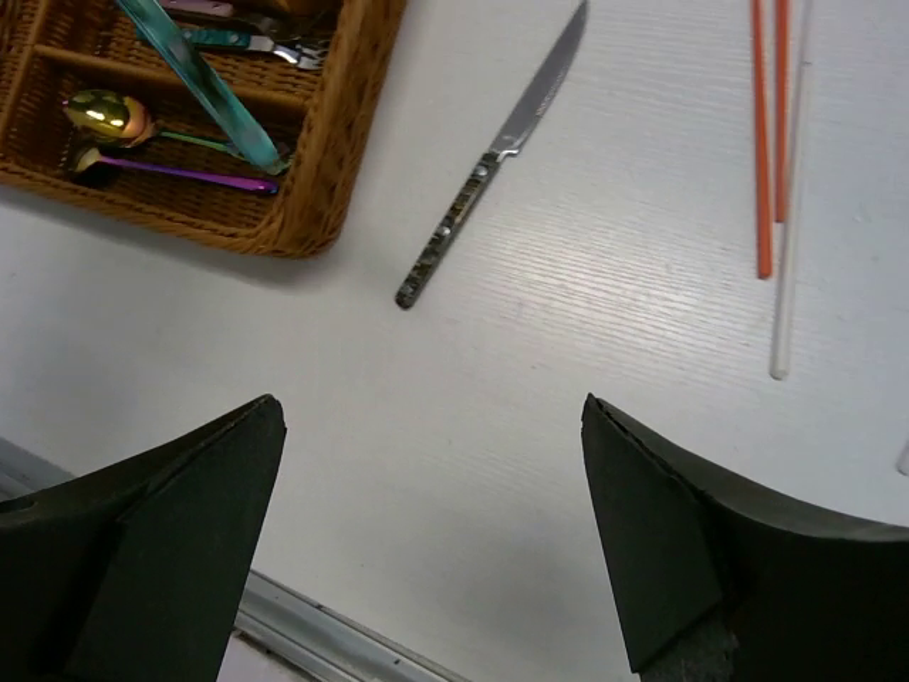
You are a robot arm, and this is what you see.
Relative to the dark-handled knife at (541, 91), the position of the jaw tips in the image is lower.
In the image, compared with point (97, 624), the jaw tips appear higher.
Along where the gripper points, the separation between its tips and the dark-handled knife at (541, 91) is 0.28 m.
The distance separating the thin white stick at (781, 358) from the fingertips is 0.25 m.
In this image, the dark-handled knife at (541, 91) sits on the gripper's right.
